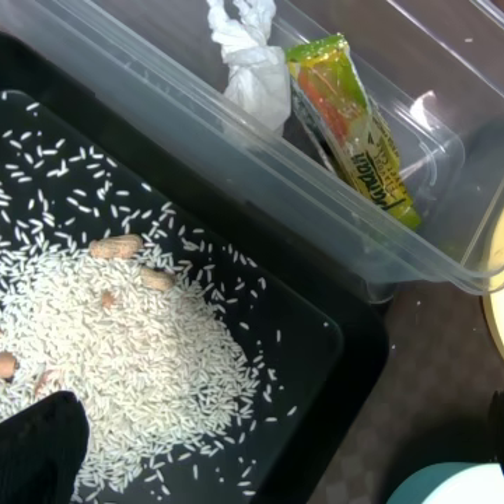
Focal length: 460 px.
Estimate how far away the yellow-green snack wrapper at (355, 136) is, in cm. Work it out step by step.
Actual size ≈ 4.5 cm
Edge pixels: (321, 153), (385, 122)
Apparent size = sqrt((385 - 321)^2 + (153 - 122)^2) = 71 px
Distance from the camera = focal length * actual size / apparent size = 460 * 4.5 / 71 = 29.2 cm
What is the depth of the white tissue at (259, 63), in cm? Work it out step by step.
Actual size ≈ 3.2 cm
Edge pixels: (230, 69), (284, 58)
Apparent size = sqrt((284 - 230)^2 + (69 - 58)^2) = 55 px
Distance from the camera = focal length * actual size / apparent size = 460 * 3.2 / 55 = 26.8 cm
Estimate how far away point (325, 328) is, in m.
0.28
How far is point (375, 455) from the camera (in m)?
0.27
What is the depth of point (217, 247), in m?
0.27
